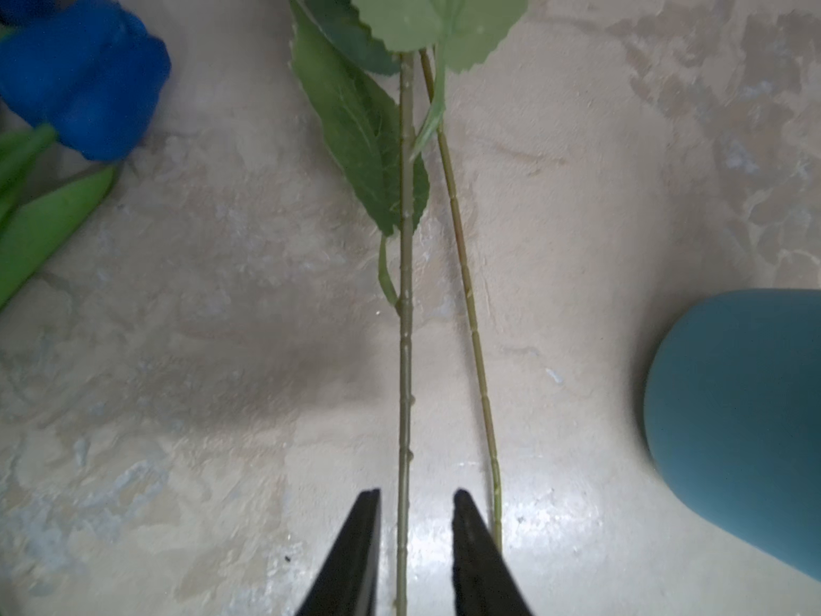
**Question:** If this photo were flipped upside down, would the bright blue bloom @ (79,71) appear below the blue vase? Answer in JSON.
**Answer:** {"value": "yes"}

**Question:** With y measured upward from the image's bottom edge, is the y of the blue vase greater than the y of the bright blue bloom? Answer in JSON.
**Answer:** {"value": "no"}

**Question:** If a robot correctly reported which side of the bright blue bloom the blue vase is on, what did it report, left or right? Answer in JSON.
**Answer:** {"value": "right"}

**Question:** If the bright blue bloom were turned to face the blue vase, would it be facing to the left or right in the photo? Answer in JSON.
**Answer:** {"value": "right"}

